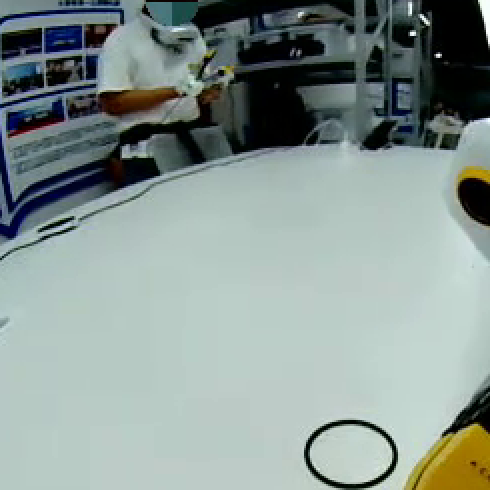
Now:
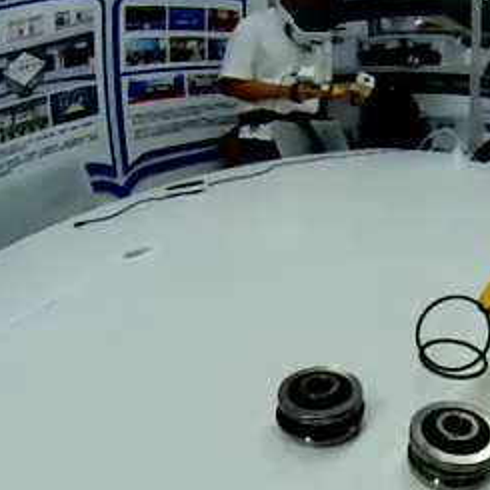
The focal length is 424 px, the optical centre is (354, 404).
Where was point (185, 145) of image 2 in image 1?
[68, 172]
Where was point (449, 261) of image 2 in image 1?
[337, 290]
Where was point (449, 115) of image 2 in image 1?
[335, 104]
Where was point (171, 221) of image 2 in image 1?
[34, 278]
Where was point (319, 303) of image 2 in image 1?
[178, 386]
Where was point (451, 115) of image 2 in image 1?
[337, 104]
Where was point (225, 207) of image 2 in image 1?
[92, 252]
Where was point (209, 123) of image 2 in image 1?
[90, 145]
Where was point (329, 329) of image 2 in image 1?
[189, 430]
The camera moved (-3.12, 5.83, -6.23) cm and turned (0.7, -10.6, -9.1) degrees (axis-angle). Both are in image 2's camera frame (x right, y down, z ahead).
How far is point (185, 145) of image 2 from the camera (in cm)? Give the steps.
In image 1: (68, 172)
Lens distortion: too large to triangulate
Depth by eye: about 205.7 cm
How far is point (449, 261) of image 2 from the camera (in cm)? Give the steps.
In image 1: (337, 290)
Lens distortion: too large to triangulate
Depth by eye: about 40.3 cm
